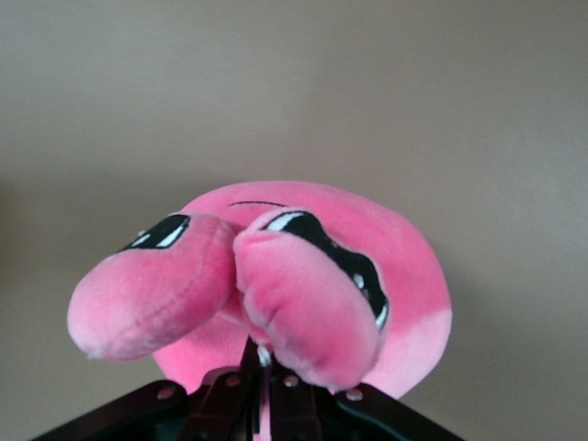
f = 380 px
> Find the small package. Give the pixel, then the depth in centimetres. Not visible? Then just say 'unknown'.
unknown
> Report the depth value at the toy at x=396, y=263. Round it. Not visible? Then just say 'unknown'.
20 centimetres.
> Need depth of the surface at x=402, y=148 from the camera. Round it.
30 centimetres.
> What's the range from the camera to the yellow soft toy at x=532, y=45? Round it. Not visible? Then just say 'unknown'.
unknown
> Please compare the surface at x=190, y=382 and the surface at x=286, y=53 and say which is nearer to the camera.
The surface at x=190, y=382.
